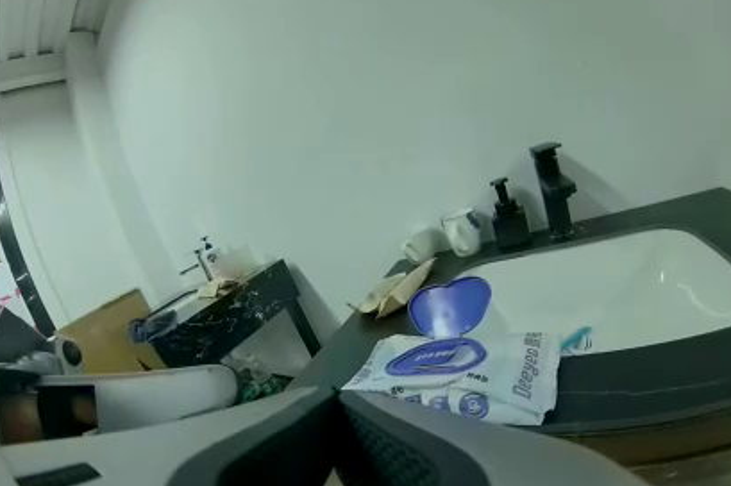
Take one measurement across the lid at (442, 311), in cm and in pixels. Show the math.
Actual span: about 10.5 cm
Opposite edges: (411, 322), (490, 297)
Span in the image = sqrt((490 - 411)^2 + (322 - 297)^2) = 83 px
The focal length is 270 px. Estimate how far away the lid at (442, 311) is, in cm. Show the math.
Distance from the camera = focal length * actual span / span in the image = 270 * 10.5 / 83 = 34.2 cm
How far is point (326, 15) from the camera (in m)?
0.535
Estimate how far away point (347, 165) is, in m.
0.678
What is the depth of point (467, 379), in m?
0.208
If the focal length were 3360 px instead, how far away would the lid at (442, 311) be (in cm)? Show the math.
Distance from the camera = focal length * actual span / span in the image = 3360 * 10.5 / 83 = 425.1 cm
